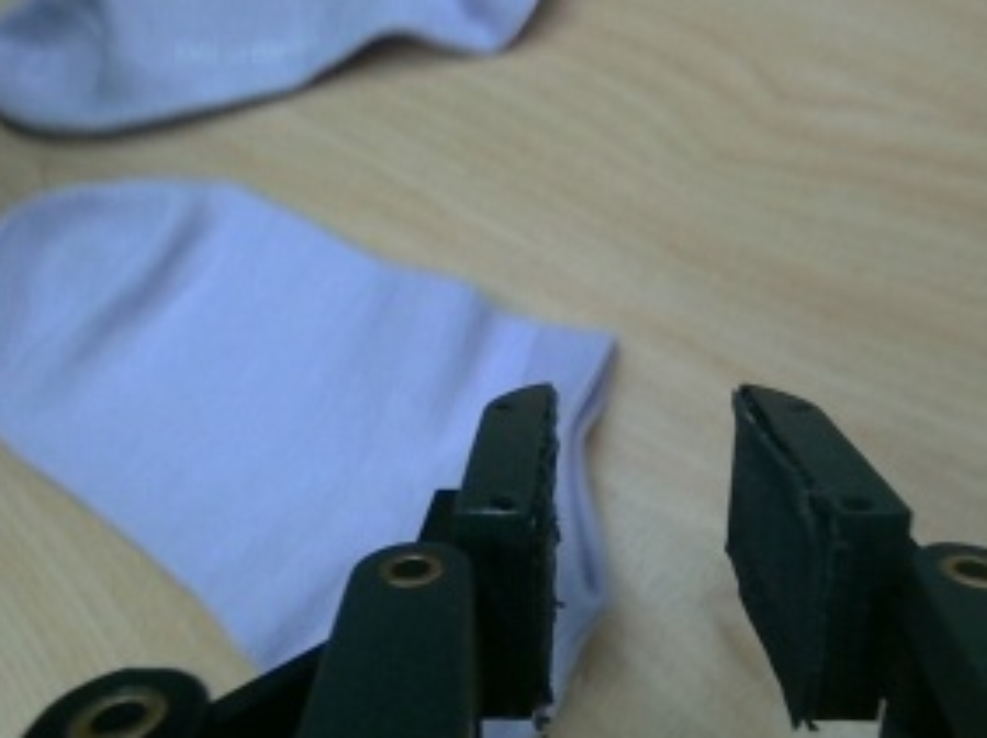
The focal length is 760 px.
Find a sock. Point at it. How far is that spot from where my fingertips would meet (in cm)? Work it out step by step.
Where the fingertips would meet: pixel (639, 442), depth ≈ 11.2 cm
Sock: pixel (239, 375), depth ≈ 17.1 cm
Forward = object depth - fingertip depth = 17.1 - 11.2 = 5.9 cm
Right of the fingertips ≈ -8.5 cm
Down from the fingertips ≈ -1.1 cm
Distance = sqrt(forward^2 + right^2 + down^2) = sqrt(5.9^2 + (-8.5)^2 + (-1.1)^2) = 10.4 cm
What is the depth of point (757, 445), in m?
0.091
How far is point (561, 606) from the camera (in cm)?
13.6
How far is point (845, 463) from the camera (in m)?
0.081
